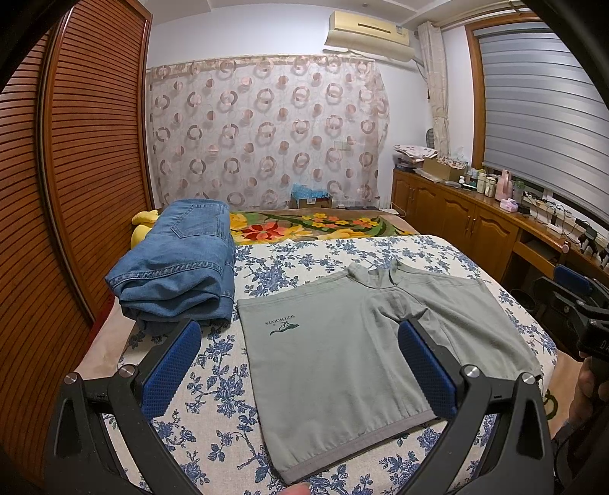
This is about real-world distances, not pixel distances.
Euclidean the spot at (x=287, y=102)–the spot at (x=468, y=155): 64.1 inches
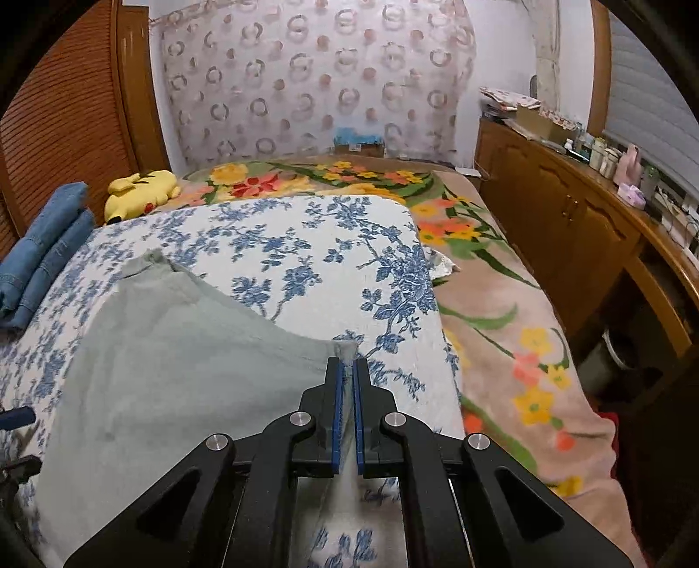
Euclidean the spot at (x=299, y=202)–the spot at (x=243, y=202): 3.0 inches
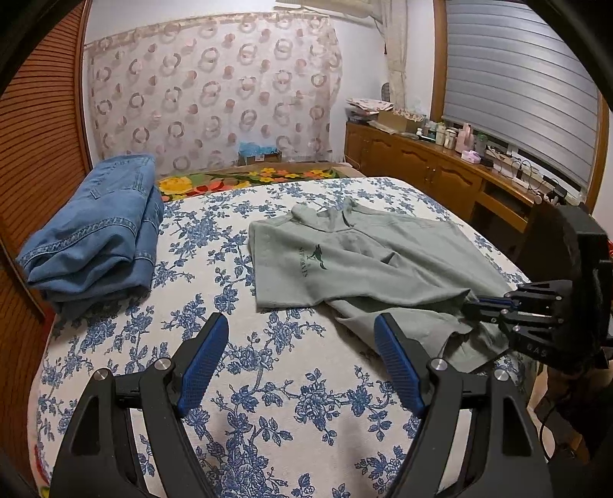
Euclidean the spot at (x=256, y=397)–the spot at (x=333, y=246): 7.0 inches
